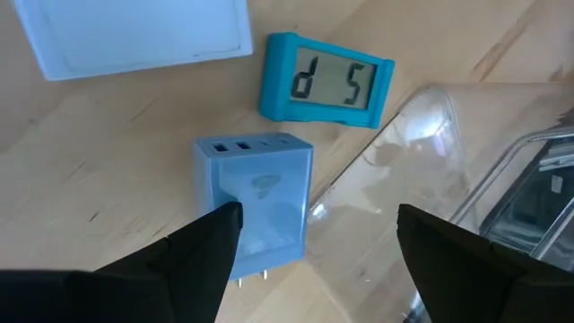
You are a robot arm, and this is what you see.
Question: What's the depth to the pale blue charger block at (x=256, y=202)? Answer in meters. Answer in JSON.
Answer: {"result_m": 0.109}

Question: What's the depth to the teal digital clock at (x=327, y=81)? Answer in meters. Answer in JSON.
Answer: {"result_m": 0.129}

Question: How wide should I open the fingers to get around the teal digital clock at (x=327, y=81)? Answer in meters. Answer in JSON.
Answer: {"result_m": 0.033}

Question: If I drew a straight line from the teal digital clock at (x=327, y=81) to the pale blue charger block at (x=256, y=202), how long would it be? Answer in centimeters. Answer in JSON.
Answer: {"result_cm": 6.3}

